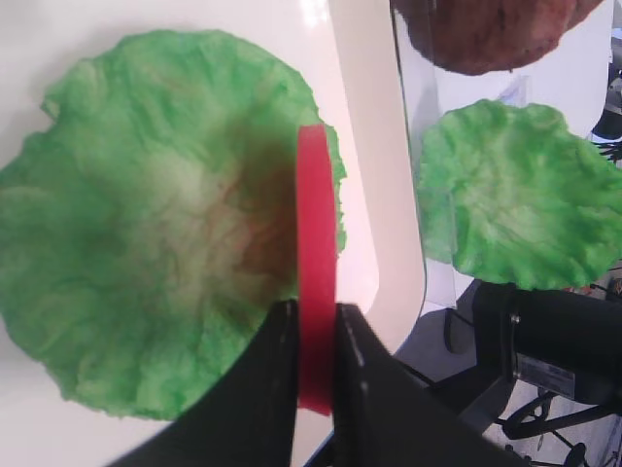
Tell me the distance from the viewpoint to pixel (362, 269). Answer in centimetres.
Roughly 26 cm.
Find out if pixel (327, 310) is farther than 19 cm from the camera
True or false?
false
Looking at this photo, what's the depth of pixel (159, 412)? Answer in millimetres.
Roughly 147 mm.
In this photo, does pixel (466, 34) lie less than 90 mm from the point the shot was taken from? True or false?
false
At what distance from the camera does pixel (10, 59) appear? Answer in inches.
Looks like 5 in.
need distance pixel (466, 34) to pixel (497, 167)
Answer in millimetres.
89 mm
